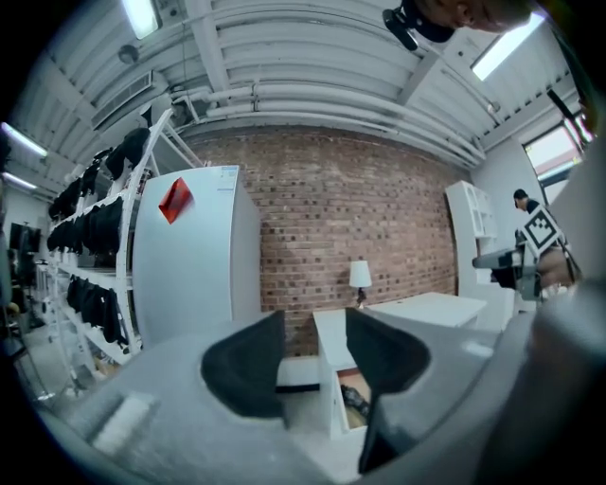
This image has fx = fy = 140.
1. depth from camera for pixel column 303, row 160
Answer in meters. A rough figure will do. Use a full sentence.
The camera sees pixel column 303, row 160 at a depth of 1.17 m.
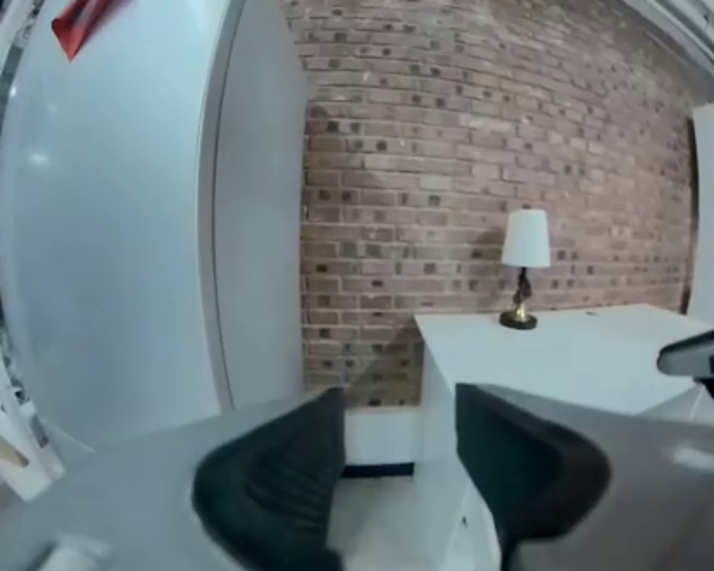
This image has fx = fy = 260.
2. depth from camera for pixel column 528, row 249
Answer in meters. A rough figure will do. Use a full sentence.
The camera sees pixel column 528, row 249 at a depth of 0.65 m.
